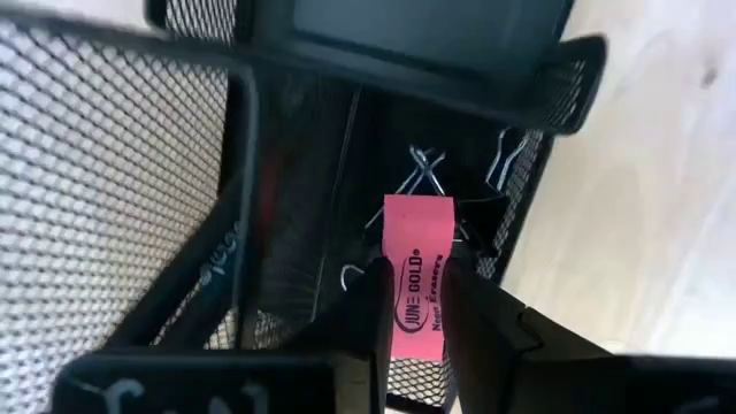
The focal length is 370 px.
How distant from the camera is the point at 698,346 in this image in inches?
5.89

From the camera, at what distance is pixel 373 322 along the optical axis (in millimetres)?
67

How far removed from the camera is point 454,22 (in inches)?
4.88

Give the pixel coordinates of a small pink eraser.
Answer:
(419, 248)

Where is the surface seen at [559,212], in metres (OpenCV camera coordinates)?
(0.071, 0.001, 0.140)

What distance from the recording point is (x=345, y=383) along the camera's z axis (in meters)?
0.04

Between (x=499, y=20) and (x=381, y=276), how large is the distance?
3.70 inches

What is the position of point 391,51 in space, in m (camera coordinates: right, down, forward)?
(0.007, -0.056, 0.129)

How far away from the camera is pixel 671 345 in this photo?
151 millimetres

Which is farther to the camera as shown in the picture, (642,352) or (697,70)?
(642,352)

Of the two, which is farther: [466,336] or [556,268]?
[556,268]

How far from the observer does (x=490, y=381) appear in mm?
60

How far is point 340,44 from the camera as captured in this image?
132 millimetres

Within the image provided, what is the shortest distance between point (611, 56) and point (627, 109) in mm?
19

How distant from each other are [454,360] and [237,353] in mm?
54

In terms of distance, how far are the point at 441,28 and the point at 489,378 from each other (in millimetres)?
110

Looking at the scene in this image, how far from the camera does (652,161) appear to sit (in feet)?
0.43

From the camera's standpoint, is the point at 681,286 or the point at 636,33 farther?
the point at 681,286
